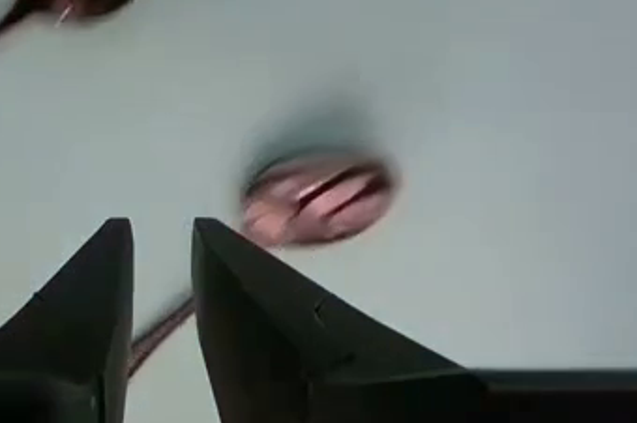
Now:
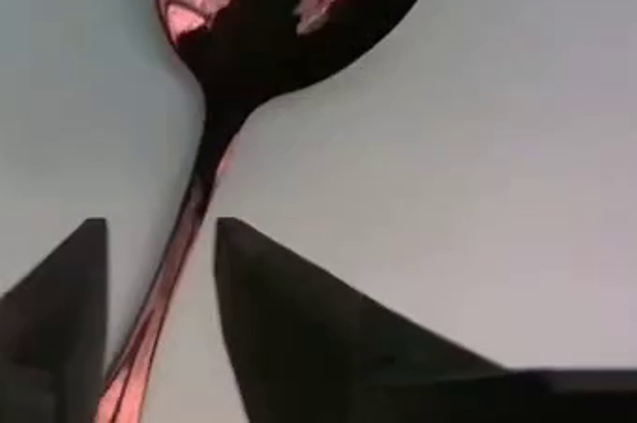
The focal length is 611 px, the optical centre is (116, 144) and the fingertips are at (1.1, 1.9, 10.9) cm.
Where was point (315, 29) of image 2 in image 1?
[336, 235]
